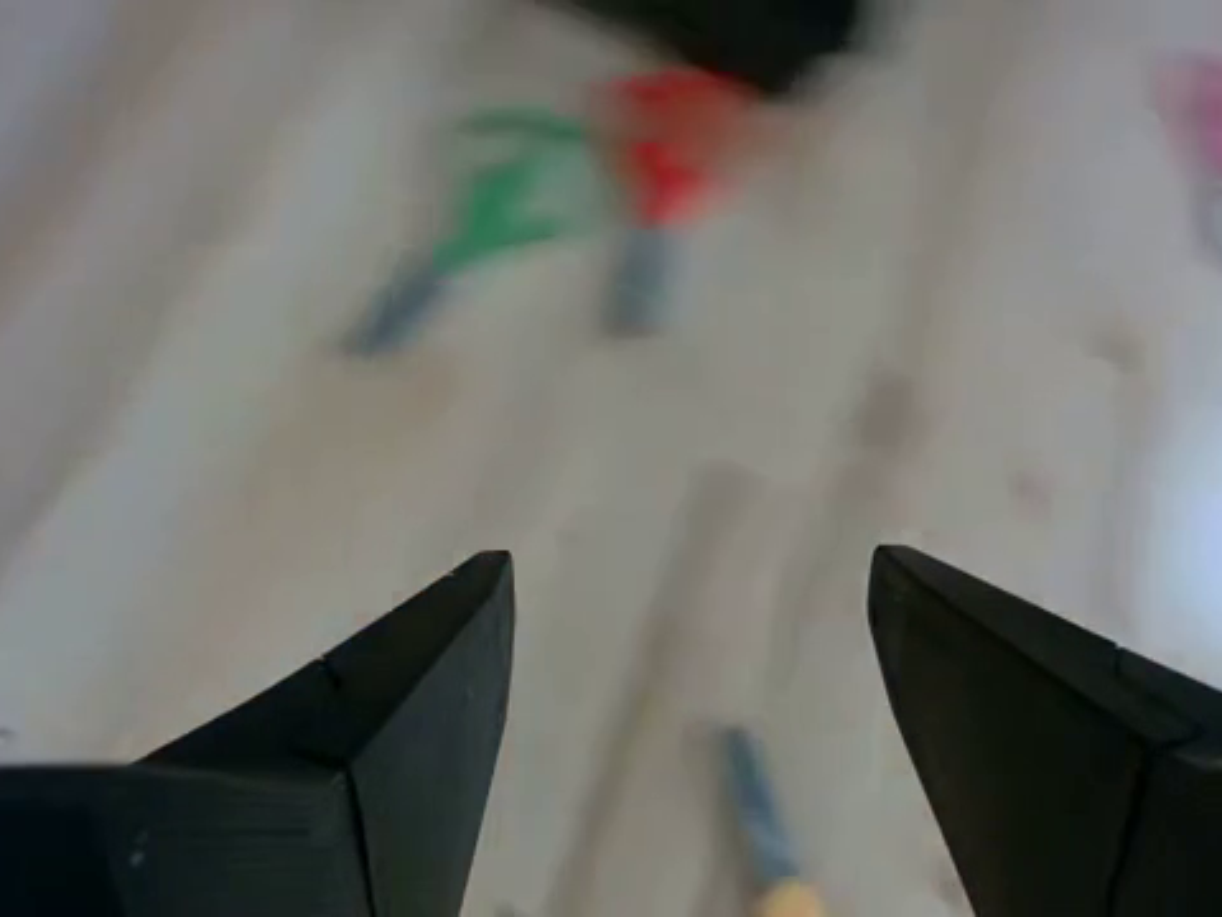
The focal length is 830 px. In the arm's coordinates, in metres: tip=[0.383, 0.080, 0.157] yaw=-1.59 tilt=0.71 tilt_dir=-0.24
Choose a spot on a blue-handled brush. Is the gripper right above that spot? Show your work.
Blue-handled brush: pixel (752, 813)
Spot straight below the gripper: (568, 676)
Error right in the picture ≈ 0.060 m
Error up in the picture ≈ -0.041 m
Picture right, in the arm's axes = (cos(yaw), sin(yaw)) = (cos(-1.59), sin(-1.59)) = (-0.019, -1.000)
Picture up, in the arm's axes = (-sin(yaw), cos(yaw)) = (1.000, -0.019)
Move = error right × picture right + error up × picture up = 0.060 × (-0.019, -1.000) + (-0.041) × (1.000, -0.019) = (-0.042, -0.059) m
Target = tip + move = (0.383, 0.080) + (-0.042, -0.059) = (0.341, 0.021) m
Distance to move = √((-0.042)² + (-0.059)²) = 0.072 m
Lined up (within 0.02 m)? 0.072 ≥ 0.02, so no
